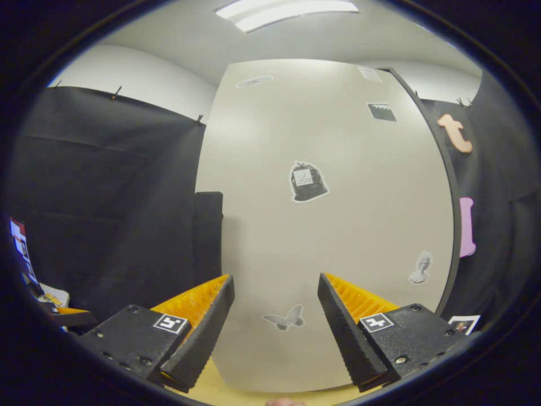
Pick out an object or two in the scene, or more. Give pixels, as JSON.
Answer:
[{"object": "handle", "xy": [207, 237]}, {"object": "door", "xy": [327, 225]}]

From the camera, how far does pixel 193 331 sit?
6.7 cm

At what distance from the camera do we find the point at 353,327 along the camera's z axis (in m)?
0.067

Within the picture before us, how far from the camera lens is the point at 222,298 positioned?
12.0 centimetres

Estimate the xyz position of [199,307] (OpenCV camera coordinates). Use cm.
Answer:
(-4.8, 7.9, 9.6)

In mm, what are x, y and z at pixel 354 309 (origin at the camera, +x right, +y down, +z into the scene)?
(54, 78, 88)

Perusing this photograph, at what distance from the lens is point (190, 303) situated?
9.7 centimetres

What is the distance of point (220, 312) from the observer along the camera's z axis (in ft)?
0.359

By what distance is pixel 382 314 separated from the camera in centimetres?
6.6

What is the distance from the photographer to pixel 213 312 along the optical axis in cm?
9.5

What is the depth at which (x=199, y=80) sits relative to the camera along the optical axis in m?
1.369
